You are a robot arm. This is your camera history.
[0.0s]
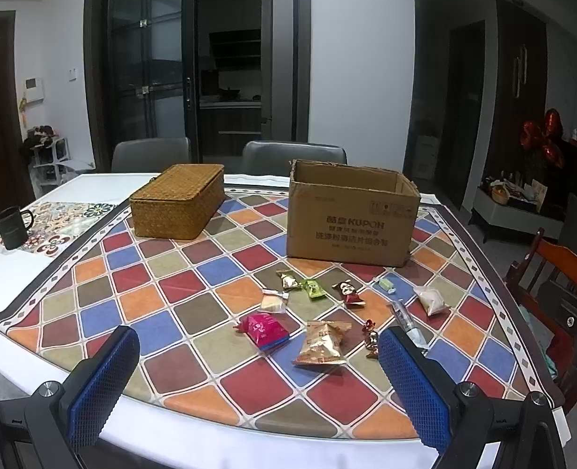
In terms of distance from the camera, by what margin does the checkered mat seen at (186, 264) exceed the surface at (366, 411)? 22.9 cm
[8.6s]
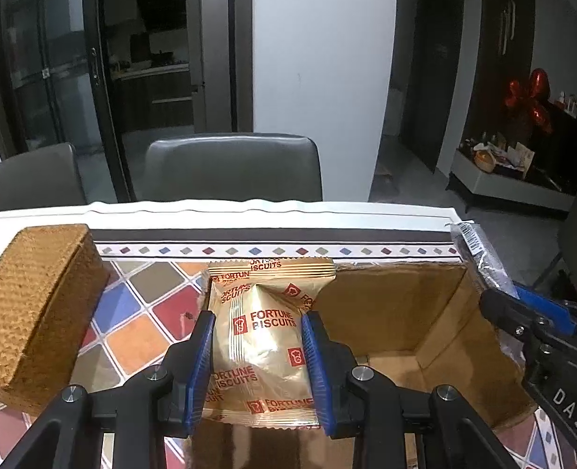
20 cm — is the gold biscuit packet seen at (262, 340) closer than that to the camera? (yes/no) Yes
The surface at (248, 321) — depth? 10.2 cm
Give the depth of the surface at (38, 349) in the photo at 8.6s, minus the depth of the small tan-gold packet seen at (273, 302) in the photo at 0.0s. -23.1 cm
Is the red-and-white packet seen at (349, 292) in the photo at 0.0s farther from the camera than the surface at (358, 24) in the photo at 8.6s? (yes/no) No
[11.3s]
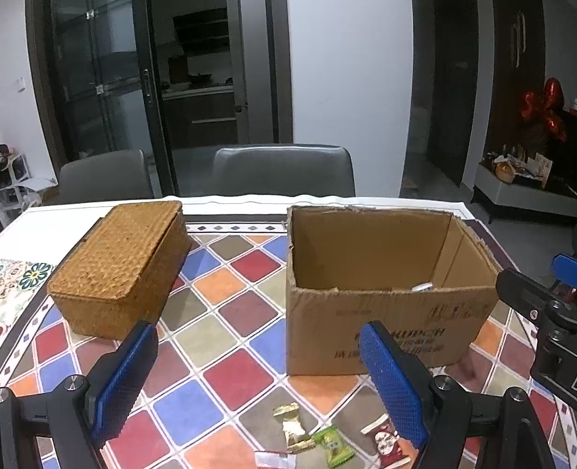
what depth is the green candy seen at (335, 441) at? 23.8 cm
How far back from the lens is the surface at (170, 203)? 49.5 cm
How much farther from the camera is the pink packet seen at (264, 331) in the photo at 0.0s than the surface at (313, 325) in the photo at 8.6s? 24.2 cm
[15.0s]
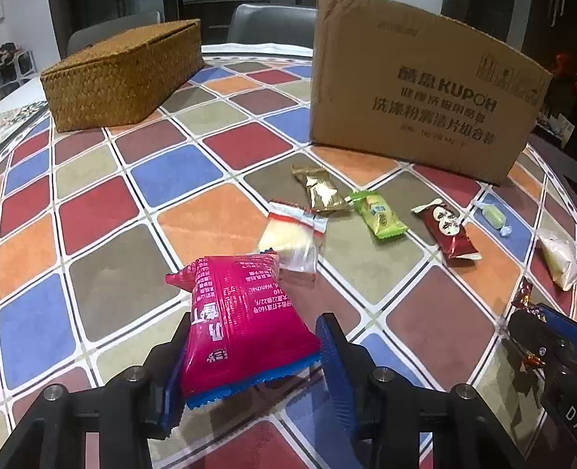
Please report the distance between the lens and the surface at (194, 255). 17.5 cm
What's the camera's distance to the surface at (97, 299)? 14.6 cm
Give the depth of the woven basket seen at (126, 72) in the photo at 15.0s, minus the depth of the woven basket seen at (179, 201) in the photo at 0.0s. -29.9 cm
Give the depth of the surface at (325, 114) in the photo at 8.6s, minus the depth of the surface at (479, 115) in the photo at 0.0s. -106.9 cm
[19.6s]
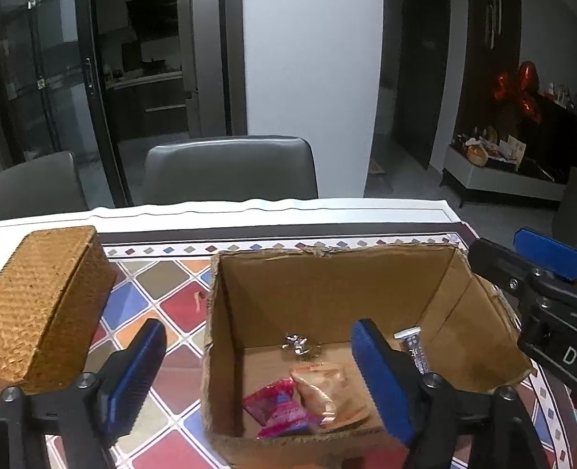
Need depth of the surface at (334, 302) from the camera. 27.1 cm
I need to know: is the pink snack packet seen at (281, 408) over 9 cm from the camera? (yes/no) Yes
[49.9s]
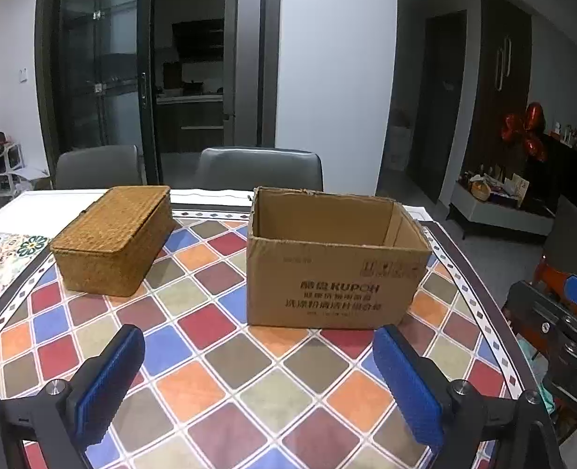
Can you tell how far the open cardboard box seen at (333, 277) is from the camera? 34.6 cm
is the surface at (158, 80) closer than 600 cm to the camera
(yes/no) Yes
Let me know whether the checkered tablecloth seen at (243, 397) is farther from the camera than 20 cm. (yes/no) Yes
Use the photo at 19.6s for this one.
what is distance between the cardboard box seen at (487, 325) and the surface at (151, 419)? 33.9 cm
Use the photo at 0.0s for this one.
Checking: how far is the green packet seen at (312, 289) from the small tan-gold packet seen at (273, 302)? 6.9 cm
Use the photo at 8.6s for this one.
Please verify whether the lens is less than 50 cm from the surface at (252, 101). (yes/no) No
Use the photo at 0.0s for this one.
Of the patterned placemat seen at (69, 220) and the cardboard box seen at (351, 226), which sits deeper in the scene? The patterned placemat
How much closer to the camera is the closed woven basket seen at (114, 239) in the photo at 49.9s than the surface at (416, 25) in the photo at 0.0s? 80.9 cm
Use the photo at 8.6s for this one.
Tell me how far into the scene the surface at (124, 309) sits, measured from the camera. 33.4 cm
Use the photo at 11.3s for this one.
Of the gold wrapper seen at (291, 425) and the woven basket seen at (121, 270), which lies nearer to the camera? The gold wrapper
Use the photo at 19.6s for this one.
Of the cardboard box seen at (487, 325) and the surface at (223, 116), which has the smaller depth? The cardboard box seen at (487, 325)
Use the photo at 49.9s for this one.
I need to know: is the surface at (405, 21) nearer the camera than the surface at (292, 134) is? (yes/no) No
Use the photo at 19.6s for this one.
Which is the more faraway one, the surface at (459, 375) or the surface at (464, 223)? The surface at (464, 223)
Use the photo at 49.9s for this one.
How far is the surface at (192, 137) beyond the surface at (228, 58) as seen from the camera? 183.7 cm
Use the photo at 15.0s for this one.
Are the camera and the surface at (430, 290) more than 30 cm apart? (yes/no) No
